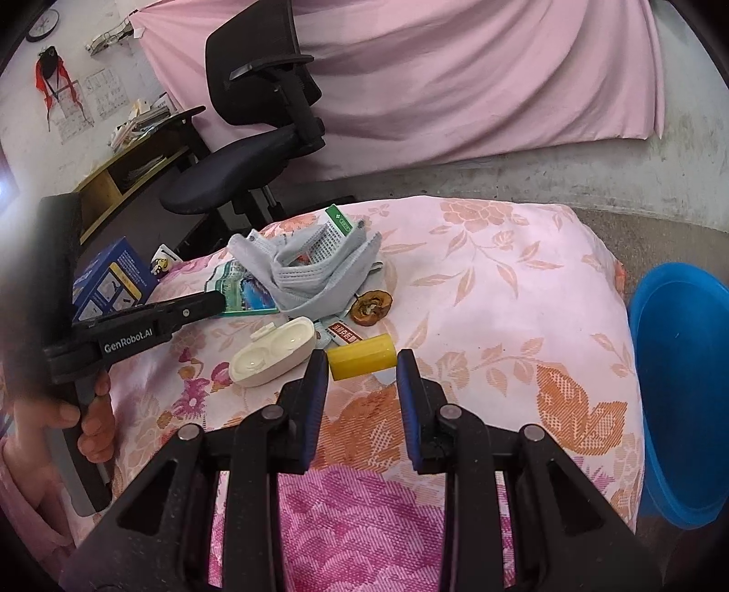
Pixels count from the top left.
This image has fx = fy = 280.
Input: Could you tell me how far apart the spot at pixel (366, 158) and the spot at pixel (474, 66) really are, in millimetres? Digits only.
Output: 498
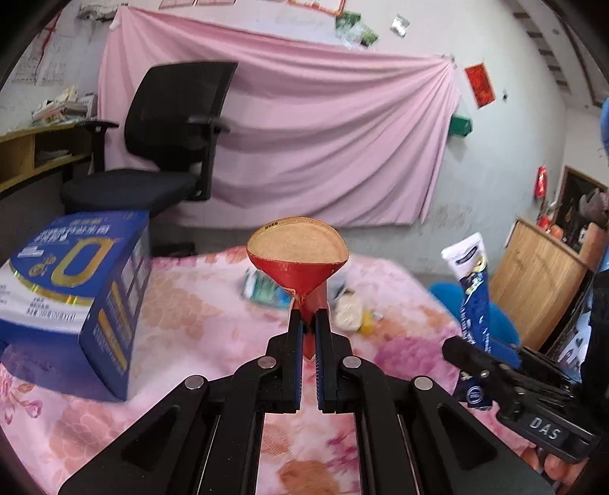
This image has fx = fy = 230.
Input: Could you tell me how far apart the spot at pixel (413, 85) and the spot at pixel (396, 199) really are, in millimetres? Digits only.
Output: 683
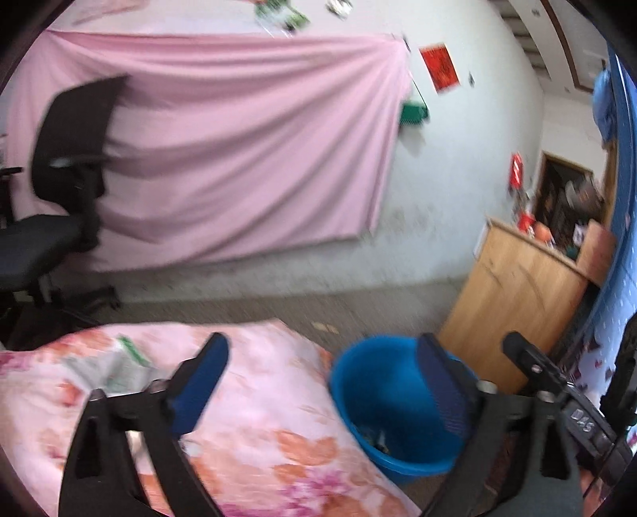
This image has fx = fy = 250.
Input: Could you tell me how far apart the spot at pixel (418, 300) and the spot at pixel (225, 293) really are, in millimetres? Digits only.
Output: 1226
